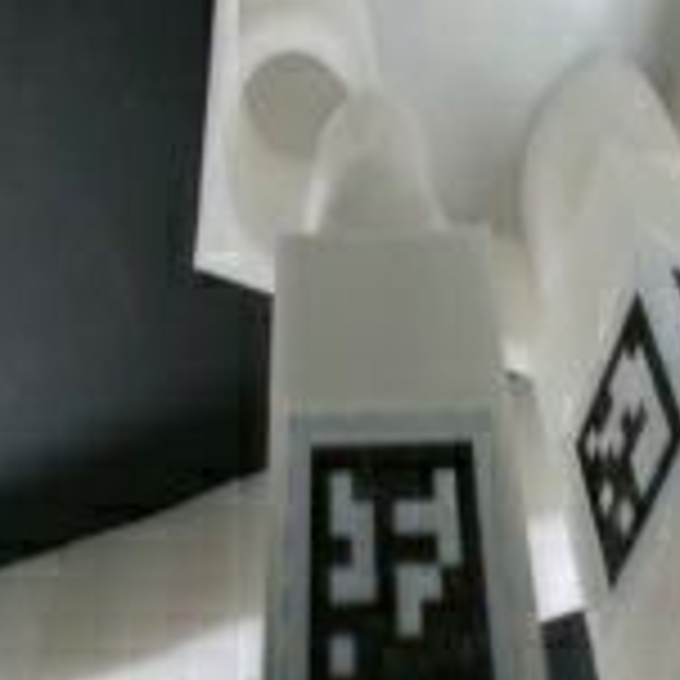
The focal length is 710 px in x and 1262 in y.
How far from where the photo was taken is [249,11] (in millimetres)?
134

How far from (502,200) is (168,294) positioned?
81 mm

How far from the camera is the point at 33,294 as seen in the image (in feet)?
0.570

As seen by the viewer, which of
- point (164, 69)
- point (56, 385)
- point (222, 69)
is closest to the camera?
point (222, 69)

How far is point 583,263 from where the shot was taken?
0.135 meters

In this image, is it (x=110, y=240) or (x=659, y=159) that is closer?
(x=659, y=159)

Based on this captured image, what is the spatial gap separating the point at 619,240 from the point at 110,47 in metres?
0.105

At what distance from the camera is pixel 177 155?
163 millimetres

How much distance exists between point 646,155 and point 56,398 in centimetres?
14.2

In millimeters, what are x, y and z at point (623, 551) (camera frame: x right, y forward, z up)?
(45, 112, -19)

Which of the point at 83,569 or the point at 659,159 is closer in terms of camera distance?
the point at 659,159

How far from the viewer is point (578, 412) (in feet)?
0.426

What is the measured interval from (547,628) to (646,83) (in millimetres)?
107

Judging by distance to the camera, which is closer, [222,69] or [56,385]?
[222,69]

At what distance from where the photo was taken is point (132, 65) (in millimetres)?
155

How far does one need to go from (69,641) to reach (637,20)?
159 millimetres

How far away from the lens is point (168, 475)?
193 mm

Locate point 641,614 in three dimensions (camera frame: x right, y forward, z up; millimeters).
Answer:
(45, 105, -23)

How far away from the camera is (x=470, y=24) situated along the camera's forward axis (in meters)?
0.153

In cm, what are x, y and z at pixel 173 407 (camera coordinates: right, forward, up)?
(-4.3, 18.6, -1.0)

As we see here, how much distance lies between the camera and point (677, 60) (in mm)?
156

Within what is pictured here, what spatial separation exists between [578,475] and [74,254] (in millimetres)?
117

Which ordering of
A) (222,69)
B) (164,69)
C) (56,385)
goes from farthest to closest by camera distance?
(56,385), (164,69), (222,69)
